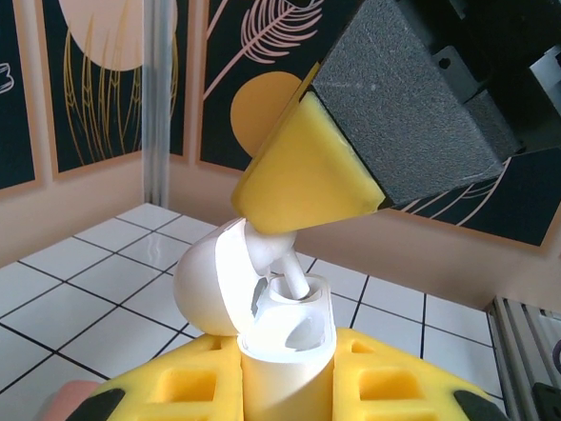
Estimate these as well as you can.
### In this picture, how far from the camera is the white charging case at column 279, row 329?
8.6 centimetres

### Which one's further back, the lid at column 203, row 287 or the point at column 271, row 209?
The point at column 271, row 209

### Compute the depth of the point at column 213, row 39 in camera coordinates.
71.4 centimetres

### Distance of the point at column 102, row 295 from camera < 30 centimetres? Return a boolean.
False

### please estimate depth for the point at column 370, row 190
9.3 centimetres

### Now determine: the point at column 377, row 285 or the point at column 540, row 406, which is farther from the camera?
The point at column 377, row 285

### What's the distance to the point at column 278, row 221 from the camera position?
10.6 centimetres

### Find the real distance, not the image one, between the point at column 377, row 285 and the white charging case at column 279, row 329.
60.5 centimetres

